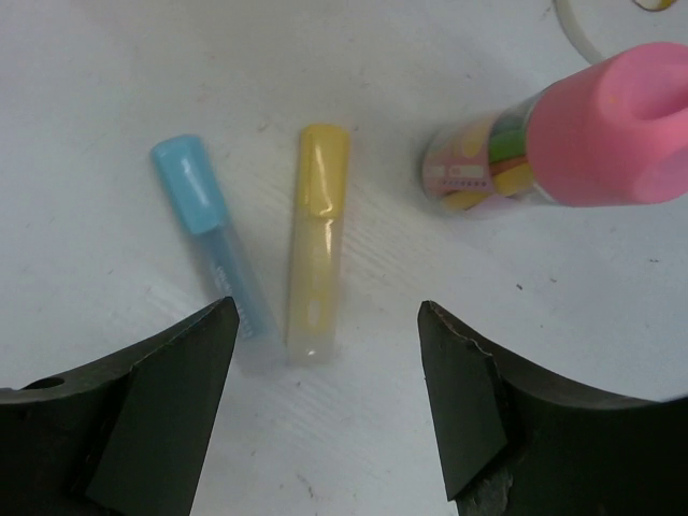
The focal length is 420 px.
Keeping the blue marker at [210, 242] where it is, which way must the yellow marker at [314, 242] be moved to reach it, right or left?
left
Would 20 mm of travel straight ahead put the fingertips further forward than the blue marker at [210, 242]?
nope
Would the gripper's fingertips be past the yellow marker at [314, 242] after a 30 mm push forward?
nope
